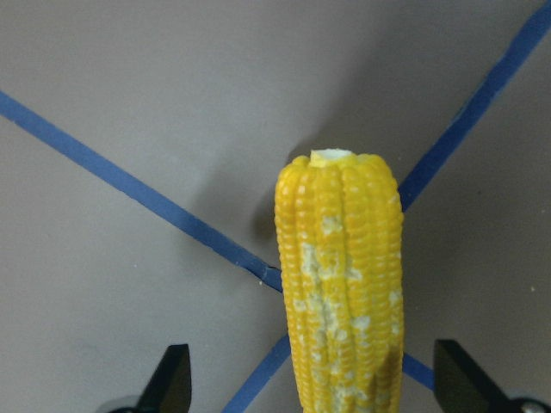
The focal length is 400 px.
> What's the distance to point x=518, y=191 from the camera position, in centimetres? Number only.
18.7
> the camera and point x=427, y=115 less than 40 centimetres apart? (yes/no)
yes
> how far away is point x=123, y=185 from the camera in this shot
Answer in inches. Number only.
7.6
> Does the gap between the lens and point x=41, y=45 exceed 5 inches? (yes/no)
yes
